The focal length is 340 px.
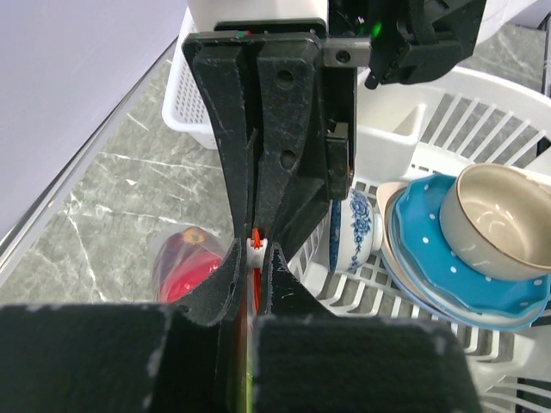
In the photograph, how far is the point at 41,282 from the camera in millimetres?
494

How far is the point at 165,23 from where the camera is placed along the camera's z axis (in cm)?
70.0

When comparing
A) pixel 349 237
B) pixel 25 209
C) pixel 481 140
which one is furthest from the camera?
pixel 25 209

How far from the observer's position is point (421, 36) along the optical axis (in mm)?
208

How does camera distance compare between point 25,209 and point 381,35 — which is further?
point 25,209

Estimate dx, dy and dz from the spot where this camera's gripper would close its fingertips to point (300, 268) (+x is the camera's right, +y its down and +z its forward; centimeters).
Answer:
(3.5, 5.0, 23.0)

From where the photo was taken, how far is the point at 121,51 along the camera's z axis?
2.034 ft

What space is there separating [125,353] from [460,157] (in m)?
0.582

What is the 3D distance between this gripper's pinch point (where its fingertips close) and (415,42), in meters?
0.166

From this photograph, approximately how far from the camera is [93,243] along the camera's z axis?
51.8 centimetres

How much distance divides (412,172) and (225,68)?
1.460ft

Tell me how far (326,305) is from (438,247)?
0.155 meters

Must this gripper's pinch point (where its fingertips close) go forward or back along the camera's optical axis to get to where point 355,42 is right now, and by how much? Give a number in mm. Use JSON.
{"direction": "back", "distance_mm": 19}

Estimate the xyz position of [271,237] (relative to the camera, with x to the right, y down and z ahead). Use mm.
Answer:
(-1, 13, 156)

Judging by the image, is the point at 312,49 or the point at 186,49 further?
the point at 186,49

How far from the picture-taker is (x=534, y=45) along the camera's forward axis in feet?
2.176

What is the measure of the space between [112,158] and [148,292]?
10.02 inches

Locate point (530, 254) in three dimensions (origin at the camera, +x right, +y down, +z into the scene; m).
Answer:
(0.314, 0.056, 0.409)

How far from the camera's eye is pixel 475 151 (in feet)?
1.631

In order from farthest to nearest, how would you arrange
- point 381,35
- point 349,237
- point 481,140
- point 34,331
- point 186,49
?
point 481,140 → point 349,237 → point 381,35 → point 186,49 → point 34,331

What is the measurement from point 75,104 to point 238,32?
55.3 centimetres

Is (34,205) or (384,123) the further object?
(34,205)

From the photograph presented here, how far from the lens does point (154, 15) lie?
0.661 meters

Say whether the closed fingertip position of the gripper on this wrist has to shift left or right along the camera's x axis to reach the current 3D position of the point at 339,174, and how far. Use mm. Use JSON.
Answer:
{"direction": "right", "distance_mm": 41}

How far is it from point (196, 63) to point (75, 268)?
476mm

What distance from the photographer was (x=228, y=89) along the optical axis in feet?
0.451

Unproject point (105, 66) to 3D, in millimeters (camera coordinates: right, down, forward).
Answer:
(-304, -256, 601)
